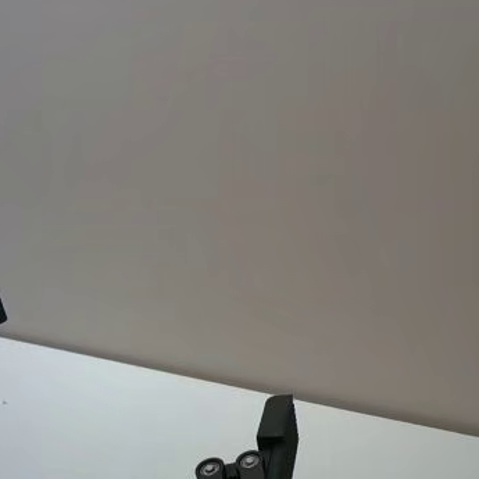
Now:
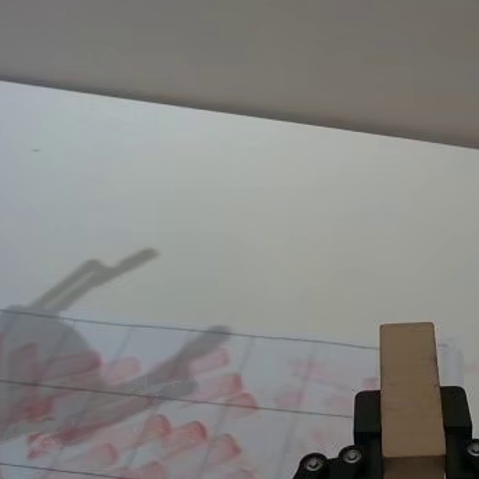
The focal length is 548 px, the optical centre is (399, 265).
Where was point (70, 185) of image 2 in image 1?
[28, 439]
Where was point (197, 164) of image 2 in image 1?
[139, 424]
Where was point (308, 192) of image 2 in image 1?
[225, 452]
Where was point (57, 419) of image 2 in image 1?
out of view
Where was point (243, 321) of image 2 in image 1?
out of view
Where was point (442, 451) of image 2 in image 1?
out of view
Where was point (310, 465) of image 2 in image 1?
on the gripper
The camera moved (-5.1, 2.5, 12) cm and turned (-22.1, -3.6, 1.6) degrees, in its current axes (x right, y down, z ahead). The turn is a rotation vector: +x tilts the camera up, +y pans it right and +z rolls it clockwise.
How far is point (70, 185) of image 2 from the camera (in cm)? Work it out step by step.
In image 1: (28, 439)
Lens distortion: too large to triangulate
Depth ≈ 36.1 cm
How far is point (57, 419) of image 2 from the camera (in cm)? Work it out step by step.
In image 1: out of view, so can't triangulate
Depth ≈ 25.8 cm
